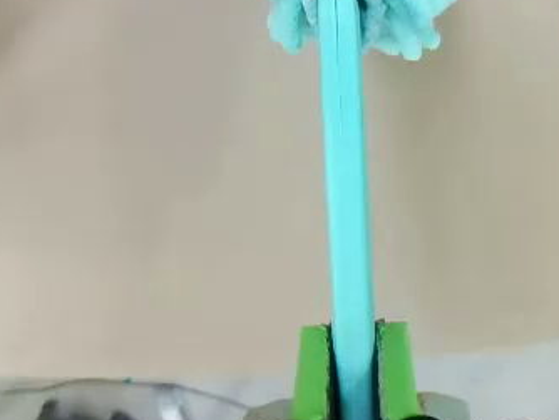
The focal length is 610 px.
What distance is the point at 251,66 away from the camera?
425 mm

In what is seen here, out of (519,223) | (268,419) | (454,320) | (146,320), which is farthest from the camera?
(146,320)

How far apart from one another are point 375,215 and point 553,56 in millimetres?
174

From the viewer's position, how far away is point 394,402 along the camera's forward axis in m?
0.117

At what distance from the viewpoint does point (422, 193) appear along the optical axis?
0.437 meters

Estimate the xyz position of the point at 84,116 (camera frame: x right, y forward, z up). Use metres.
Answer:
(-0.154, 0.460, 0.073)

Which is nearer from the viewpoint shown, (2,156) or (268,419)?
(268,419)

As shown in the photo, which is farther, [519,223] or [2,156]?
[2,156]

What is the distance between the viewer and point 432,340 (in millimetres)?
478

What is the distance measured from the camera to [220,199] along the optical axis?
465 mm

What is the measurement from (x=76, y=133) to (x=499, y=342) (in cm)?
38.2

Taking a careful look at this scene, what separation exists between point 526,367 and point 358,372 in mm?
1455

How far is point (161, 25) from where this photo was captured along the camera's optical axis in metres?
0.425

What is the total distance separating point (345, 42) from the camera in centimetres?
12.9

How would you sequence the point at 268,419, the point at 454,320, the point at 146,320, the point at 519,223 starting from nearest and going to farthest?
the point at 268,419
the point at 519,223
the point at 454,320
the point at 146,320

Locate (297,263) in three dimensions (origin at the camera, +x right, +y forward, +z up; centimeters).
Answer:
(1.3, 47.2, -4.2)

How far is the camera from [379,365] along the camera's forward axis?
13.2cm

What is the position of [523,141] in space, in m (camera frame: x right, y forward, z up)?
(0.174, 0.411, 0.049)

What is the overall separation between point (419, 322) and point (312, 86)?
0.205m

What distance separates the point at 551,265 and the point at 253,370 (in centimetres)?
26.3

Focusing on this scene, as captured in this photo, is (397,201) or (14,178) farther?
(14,178)

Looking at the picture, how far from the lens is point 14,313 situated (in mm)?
542

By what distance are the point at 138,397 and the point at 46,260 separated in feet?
4.304
